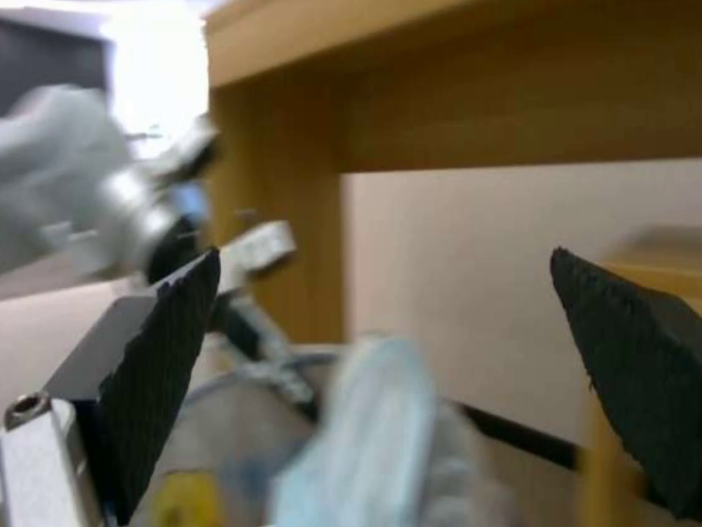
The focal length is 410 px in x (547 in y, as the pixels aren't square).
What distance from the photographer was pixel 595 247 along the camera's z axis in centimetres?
94.0

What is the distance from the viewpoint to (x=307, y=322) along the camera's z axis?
1045mm

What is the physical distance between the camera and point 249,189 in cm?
87.2

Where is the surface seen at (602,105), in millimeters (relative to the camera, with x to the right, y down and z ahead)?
(362, -171, 581)

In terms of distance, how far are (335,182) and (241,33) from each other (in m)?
0.44

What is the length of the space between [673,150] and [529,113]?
0.20 meters

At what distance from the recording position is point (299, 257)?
99.0 centimetres

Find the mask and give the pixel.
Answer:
(371, 433)

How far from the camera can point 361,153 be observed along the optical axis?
3.063 ft

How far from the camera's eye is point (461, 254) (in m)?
1.18

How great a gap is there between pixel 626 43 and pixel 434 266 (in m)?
0.75

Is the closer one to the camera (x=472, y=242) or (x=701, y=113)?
(x=701, y=113)

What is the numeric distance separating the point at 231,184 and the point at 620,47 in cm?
68.8

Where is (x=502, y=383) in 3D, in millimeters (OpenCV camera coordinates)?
(428, 255, 1145)

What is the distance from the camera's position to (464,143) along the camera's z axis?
0.75m

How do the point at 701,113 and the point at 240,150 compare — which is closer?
the point at 701,113

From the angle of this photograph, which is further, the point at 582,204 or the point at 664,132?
the point at 582,204

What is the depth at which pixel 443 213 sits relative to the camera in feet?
3.94
